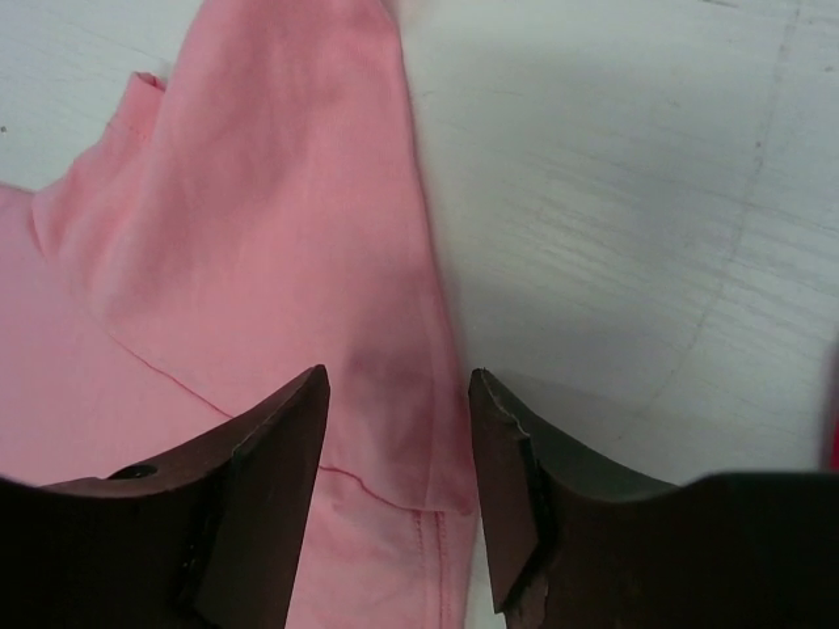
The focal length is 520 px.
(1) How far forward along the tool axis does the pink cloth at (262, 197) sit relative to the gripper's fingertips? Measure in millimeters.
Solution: 58 millimeters
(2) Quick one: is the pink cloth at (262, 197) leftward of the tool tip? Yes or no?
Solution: yes
